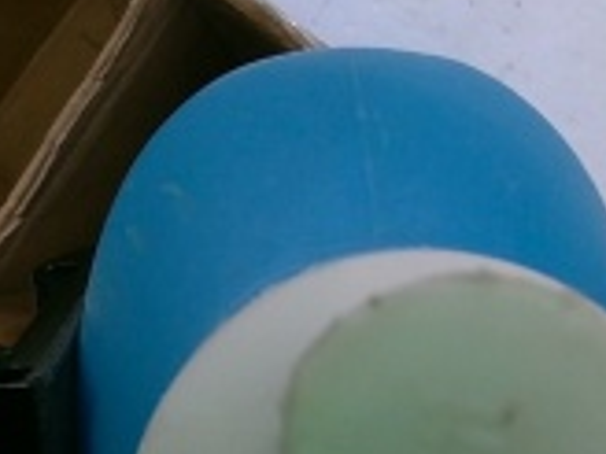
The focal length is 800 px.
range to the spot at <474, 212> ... 81 mm
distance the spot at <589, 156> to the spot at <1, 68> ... 236 mm
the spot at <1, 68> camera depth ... 321 mm
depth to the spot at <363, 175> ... 82 mm
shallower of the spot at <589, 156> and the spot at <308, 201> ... the spot at <308, 201>
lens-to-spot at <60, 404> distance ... 84 mm
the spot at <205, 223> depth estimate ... 83 mm
